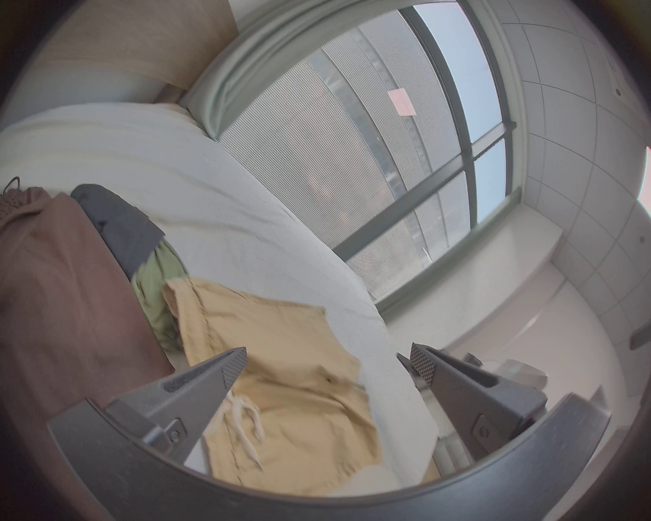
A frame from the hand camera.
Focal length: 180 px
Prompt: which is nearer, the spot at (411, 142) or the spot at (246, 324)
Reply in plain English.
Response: The nearer to the camera, of the spot at (411, 142) and the spot at (246, 324), is the spot at (246, 324).

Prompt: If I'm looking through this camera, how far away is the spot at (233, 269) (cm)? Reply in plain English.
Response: The camera sees the spot at (233, 269) at a depth of 34.7cm.

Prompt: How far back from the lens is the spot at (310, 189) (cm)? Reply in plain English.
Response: Relative to the camera, the spot at (310, 189) sits at a depth of 119.5cm.

